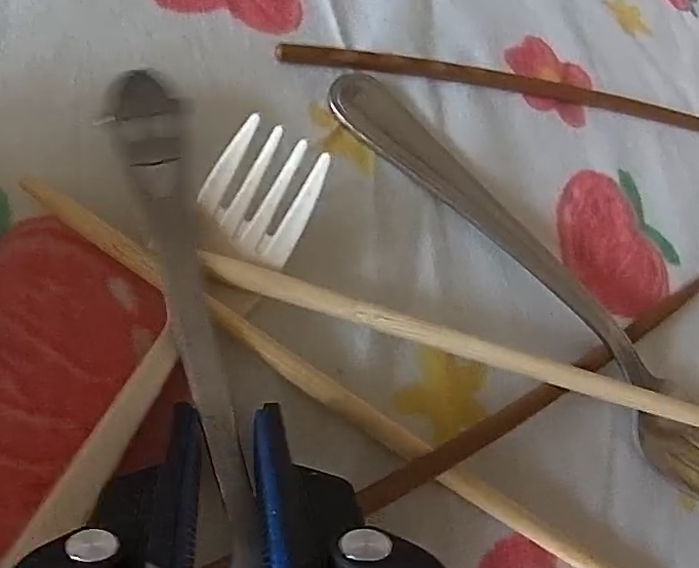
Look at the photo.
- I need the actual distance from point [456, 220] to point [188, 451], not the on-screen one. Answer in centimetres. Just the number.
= 9.8
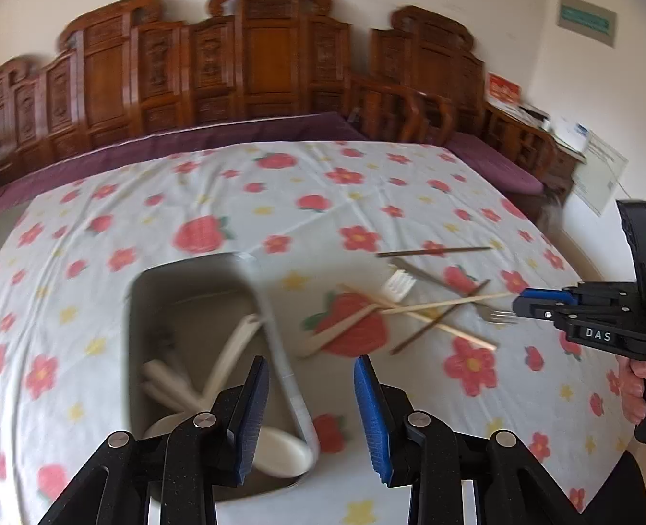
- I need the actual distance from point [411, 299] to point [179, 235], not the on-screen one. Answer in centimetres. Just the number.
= 30.8
